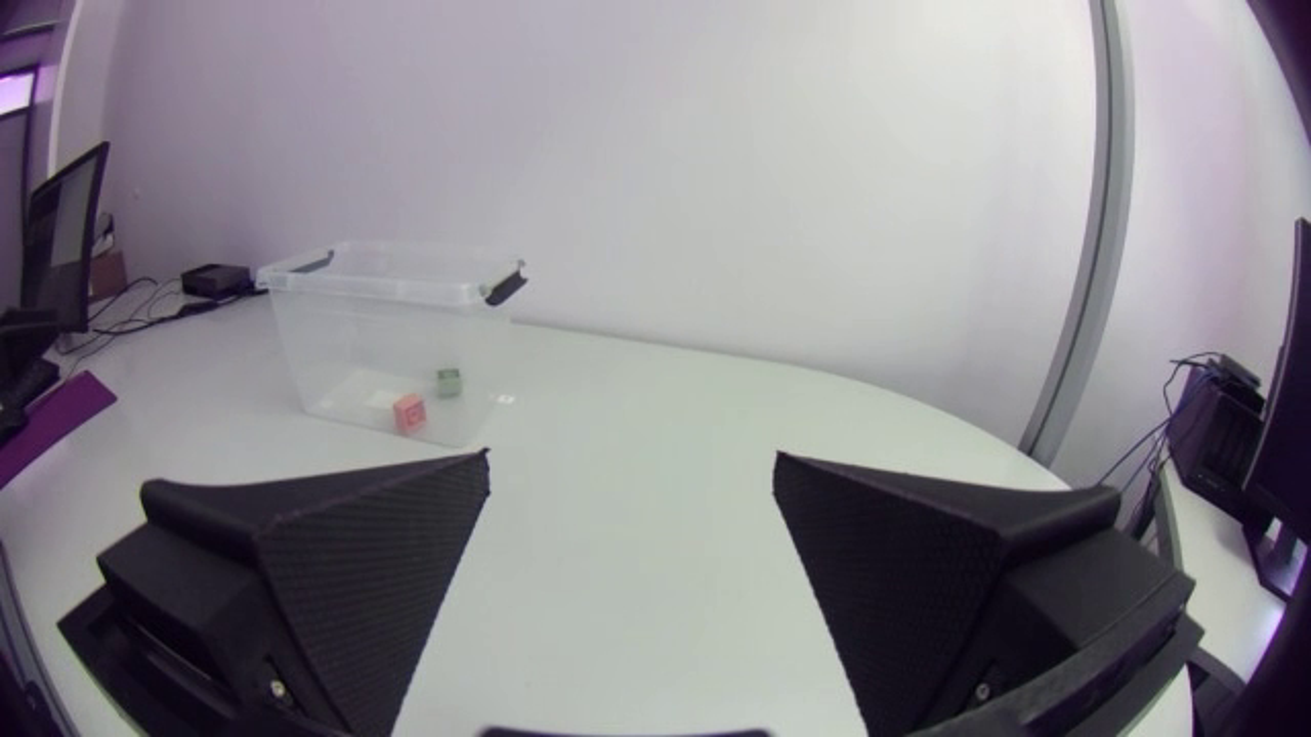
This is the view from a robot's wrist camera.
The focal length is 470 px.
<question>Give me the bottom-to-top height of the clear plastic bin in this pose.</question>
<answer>~17.9cm.</answer>
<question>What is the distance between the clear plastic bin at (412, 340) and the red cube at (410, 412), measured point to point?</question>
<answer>~8.6cm.</answer>
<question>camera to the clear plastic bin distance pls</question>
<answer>~39.8cm.</answer>
